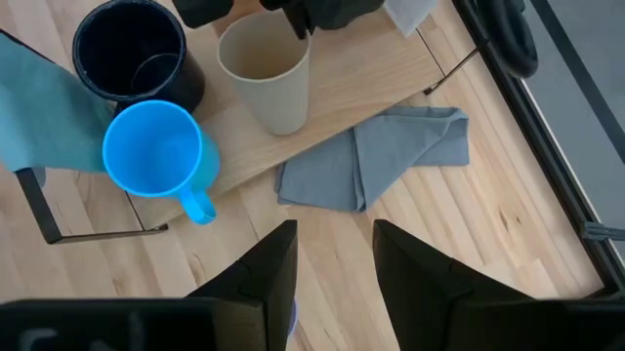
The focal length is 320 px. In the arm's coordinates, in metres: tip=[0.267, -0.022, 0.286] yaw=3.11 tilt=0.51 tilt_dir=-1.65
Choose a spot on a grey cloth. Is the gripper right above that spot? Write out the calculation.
Grey cloth: pixel (335, 178)
Where the gripper would land: (312, 227)
Offset right in the picture ≈ 0.029 m
Offset up in the picture ≈ 0.062 m
Picture right, in the arm's axes = (cos(yaw), sin(yaw)) = (cos(3.11), sin(3.11)) = (-1.000, 0.032)
Picture up, in the arm's axes = (-sin(yaw), cos(yaw)) = (-0.032, -1.000)
Move = offset right × picture right + offset up × picture up = 0.029 × (-1.000, 0.032) + 0.062 × (-0.032, -1.000) = (-0.031, -0.061) m
Target = tip + move = (0.267, -0.022) + (-0.031, -0.061) = (0.236, -0.083) m
Distance to move = √((-0.031)² + (-0.061)²) = 0.068 m
Lined up (within 0.02 m)? 0.068 ≥ 0.02, so no
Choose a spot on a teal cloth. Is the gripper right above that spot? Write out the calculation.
Teal cloth: pixel (55, 116)
Where the gripper would land: (312, 227)
Offset right in the picture ≈ -0.222 m
Offset up in the picture ≈ 0.091 m
Picture right, in the arm's axes = (cos(yaw), sin(yaw)) = (cos(3.11), sin(3.11)) = (-1.000, 0.032)
Picture up, in the arm's axes = (-sin(yaw), cos(yaw)) = (-0.032, -1.000)
Move = offset right × picture right + offset up × picture up = -0.222 × (-1.000, 0.032) + 0.091 × (-0.032, -1.000) = (0.219, -0.098) m
Target = tip + move = (0.267, -0.022) + (0.219, -0.098) = (0.486, -0.120) m
Distance to move = √(0.219² + (-0.098)²) = 0.240 m
Lined up (within 0.02 m)? 0.240 ≥ 0.02, so no
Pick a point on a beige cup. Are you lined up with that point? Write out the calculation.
Beige cup: pixel (264, 54)
Where the gripper would land: (312, 227)
Offset right in the picture ≈ -0.052 m
Offset up in the picture ≈ 0.167 m
Picture right, in the arm's axes = (cos(yaw), sin(yaw)) = (cos(3.11), sin(3.11)) = (-1.000, 0.032)
Picture up, in the arm's axes = (-sin(yaw), cos(yaw)) = (-0.032, -1.000)
Move = offset right × picture right + offset up × picture up = -0.052 × (-1.000, 0.032) + 0.167 × (-0.032, -1.000) = (0.047, -0.169) m
Target = tip + move = (0.267, -0.022) + (0.047, -0.169) = (0.314, -0.191) m
Distance to move = √(0.047² + (-0.169)²) = 0.175 m
Lined up (within 0.02 m)? 0.175 ≥ 0.02, so no
